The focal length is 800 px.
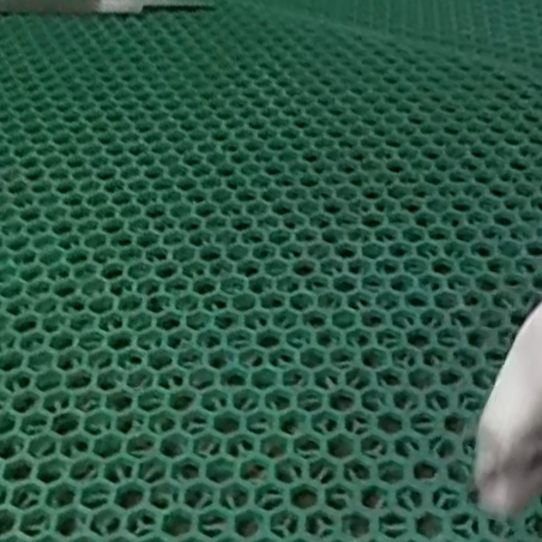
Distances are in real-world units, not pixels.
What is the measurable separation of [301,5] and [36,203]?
0.222m

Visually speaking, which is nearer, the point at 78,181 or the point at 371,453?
the point at 371,453

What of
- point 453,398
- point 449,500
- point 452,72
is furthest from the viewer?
point 452,72

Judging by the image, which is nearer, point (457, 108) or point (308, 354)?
point (308, 354)

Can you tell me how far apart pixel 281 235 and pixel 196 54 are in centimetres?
17.5

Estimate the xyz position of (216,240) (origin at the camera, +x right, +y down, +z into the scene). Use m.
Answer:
(-0.024, -0.013, 0.367)

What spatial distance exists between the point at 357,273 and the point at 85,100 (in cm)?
20.6

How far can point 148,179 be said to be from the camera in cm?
40.6

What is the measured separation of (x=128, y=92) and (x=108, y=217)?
4.20 inches

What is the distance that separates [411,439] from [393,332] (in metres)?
0.051

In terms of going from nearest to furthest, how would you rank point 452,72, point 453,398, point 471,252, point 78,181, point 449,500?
1. point 449,500
2. point 453,398
3. point 471,252
4. point 78,181
5. point 452,72

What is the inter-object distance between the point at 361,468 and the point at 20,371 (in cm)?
14.1

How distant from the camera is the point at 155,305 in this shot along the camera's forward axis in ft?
1.120

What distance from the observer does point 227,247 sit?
363 mm

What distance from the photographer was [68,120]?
17.68 inches

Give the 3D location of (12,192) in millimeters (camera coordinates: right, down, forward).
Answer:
(-123, -36, 407)

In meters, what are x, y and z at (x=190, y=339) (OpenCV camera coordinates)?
(-0.032, 0.028, 0.325)

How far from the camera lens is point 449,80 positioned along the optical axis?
44.4cm

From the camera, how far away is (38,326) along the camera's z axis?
33.9cm

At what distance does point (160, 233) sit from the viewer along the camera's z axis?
37.4 centimetres

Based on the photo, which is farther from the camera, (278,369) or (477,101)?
(477,101)

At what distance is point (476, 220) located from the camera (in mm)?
359

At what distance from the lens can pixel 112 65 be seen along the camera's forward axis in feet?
1.604
